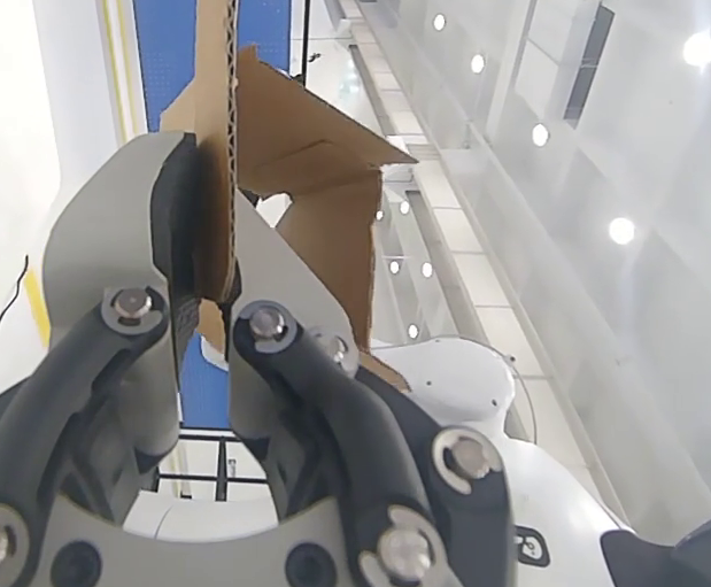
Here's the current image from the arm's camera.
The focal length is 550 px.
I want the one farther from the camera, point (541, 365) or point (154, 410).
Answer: Point (541, 365)
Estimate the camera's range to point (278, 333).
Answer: Around 0.090 meters
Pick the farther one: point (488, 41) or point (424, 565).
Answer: Point (488, 41)
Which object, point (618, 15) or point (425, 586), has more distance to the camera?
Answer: Point (618, 15)
